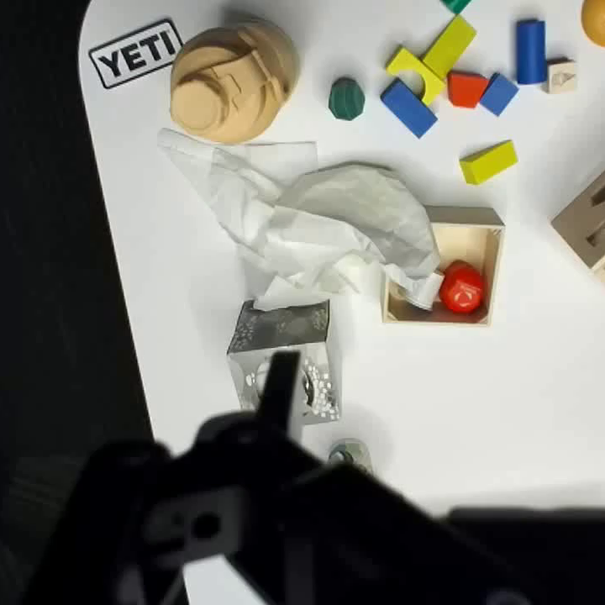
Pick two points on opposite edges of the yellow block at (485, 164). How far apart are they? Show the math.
Real span ≈ 6.3 cm
Edge pixels: (463, 173), (515, 153)
Apparent span = √((515 − 463)² + (173 − 153)²) = 56 px
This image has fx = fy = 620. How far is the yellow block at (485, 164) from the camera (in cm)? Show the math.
Depth = focal length × real span ÷ apparent span = 620 × 6.3 ÷ 56 = 69.8 cm
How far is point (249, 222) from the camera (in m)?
0.708
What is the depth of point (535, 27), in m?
0.629
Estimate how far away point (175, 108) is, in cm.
44.2
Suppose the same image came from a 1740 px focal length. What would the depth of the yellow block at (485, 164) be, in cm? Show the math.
Depth = focal length × real span ÷ apparent span = 1740 × 6.3 ÷ 56 = 195.8 cm
